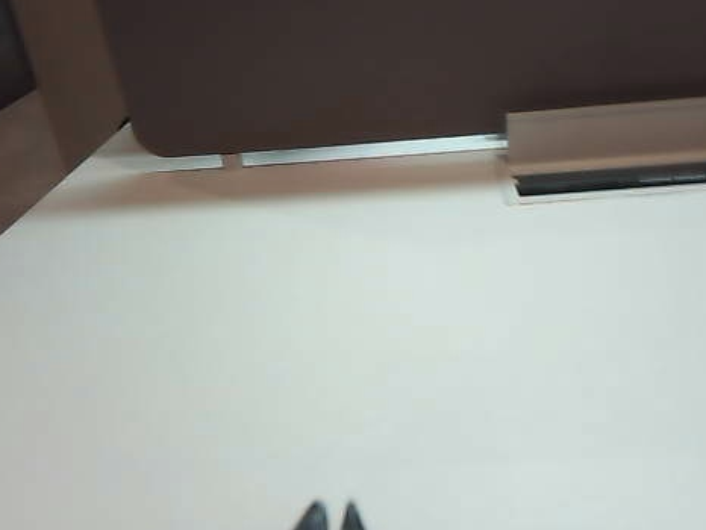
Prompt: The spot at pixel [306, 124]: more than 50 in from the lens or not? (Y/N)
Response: N

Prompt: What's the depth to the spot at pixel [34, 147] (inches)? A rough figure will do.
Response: ~125 in

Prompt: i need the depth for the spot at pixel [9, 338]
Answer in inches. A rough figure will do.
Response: ~21 in

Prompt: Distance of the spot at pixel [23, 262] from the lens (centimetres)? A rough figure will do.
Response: ~65 cm

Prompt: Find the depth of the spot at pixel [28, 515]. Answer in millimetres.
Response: ~377 mm

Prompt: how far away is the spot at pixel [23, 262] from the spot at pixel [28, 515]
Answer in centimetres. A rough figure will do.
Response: ~33 cm

